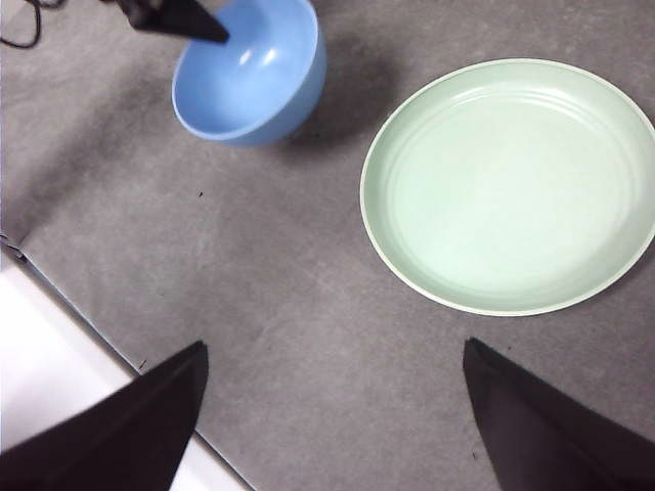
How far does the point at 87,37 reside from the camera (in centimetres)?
57.9

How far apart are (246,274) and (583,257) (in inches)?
9.91

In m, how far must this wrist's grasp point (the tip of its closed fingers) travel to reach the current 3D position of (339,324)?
0.224

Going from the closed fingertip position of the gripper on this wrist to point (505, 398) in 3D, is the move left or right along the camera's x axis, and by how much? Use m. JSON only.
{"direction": "right", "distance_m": 0.034}

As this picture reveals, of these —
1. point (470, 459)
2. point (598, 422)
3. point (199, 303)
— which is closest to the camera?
point (598, 422)

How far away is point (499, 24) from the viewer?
39.8 centimetres

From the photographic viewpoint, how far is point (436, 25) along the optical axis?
419mm

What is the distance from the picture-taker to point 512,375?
0.323 feet

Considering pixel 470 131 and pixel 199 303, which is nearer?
pixel 470 131

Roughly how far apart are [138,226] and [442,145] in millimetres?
288

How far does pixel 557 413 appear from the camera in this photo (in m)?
0.083

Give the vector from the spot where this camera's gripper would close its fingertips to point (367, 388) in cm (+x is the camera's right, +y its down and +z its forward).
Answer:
(2.1, 7.1, 19.9)

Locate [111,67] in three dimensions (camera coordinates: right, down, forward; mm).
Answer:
(-262, -207, 542)

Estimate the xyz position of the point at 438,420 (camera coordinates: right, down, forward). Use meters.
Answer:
(0.067, 0.115, 0.301)

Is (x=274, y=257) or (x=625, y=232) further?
(x=274, y=257)

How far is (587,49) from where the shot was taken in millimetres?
363

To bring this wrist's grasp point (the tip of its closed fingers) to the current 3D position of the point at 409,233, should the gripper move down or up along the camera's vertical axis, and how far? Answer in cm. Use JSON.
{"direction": "up", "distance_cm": 3.8}

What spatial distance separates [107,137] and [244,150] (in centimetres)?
17.3

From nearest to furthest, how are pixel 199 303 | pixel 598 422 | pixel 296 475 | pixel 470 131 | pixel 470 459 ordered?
pixel 598 422 < pixel 470 459 < pixel 296 475 < pixel 470 131 < pixel 199 303

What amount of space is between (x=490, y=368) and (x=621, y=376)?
230mm

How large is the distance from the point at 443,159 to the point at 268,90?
0.610 ft

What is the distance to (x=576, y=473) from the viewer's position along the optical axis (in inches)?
2.93

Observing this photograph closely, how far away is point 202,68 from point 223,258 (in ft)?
0.577

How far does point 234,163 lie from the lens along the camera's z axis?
0.432 m

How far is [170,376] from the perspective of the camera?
100 millimetres

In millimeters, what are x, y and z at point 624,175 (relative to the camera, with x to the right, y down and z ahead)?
(199, -47, 319)
